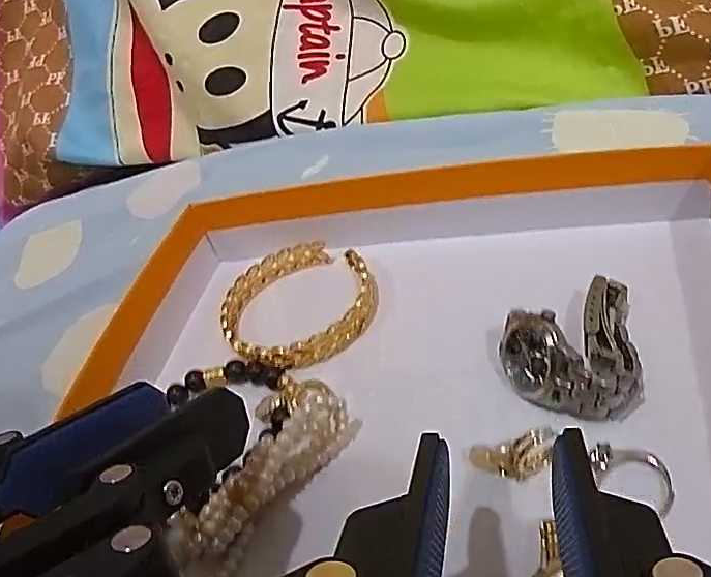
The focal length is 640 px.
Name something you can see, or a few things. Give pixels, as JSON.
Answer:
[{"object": "silver ring", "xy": [638, 476]}]

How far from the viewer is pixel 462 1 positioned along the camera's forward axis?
13.79 inches

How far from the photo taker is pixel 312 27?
1.268 feet

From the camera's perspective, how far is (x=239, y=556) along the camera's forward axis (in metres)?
0.17

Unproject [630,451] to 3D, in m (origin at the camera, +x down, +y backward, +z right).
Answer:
(0.043, -0.151, 0.070)

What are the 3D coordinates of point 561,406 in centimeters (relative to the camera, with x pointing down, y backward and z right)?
(3.2, -16.6, 5.5)

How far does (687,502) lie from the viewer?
13.4cm

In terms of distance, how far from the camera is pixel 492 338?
0.20 m

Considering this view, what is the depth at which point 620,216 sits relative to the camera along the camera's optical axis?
213 mm

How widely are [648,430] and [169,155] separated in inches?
14.58

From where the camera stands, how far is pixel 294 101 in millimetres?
382

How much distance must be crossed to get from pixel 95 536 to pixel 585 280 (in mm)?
165

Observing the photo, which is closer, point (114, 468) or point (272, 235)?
point (114, 468)

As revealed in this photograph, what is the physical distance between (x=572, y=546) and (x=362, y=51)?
1.157ft

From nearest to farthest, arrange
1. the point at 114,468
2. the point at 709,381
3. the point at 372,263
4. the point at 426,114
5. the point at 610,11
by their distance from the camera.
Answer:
the point at 114,468 < the point at 709,381 < the point at 372,263 < the point at 610,11 < the point at 426,114

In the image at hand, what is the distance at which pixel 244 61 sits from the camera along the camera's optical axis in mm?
385

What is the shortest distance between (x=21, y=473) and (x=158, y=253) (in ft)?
0.41

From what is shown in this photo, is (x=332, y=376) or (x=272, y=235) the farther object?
(x=272, y=235)
